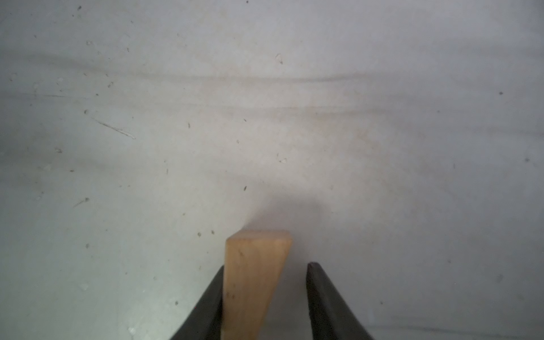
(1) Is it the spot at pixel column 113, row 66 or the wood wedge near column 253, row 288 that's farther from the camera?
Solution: The spot at pixel column 113, row 66
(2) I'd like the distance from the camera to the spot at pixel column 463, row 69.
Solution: 12 cm
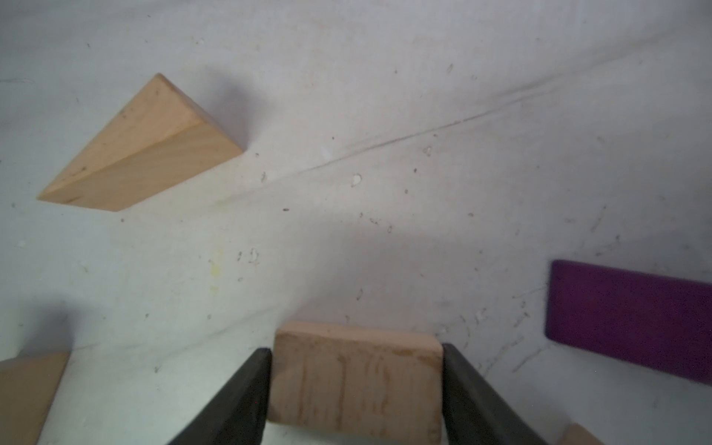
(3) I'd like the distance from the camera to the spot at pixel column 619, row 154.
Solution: 10 cm
